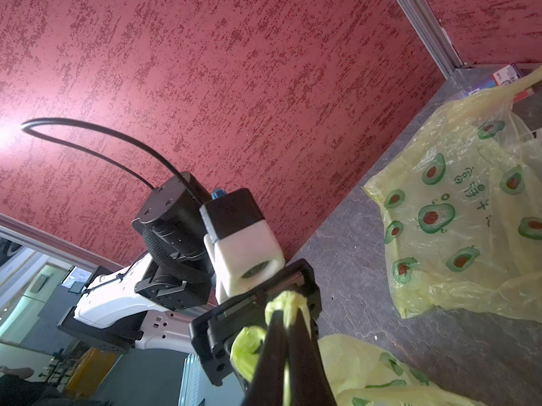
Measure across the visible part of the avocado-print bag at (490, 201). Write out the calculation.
True size ≈ 37.9 cm
Opposite edges: (451, 101), (537, 320)
Apparent size = √((537 − 451)² + (320 − 101)²) = 235 px
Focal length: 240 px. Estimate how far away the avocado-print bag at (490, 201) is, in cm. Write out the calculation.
Distance from the camera = focal length × true size ÷ apparent size = 240 × 37.9 ÷ 235 = 38.7 cm
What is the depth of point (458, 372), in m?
0.33
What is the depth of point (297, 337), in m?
0.08
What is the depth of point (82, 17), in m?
0.48
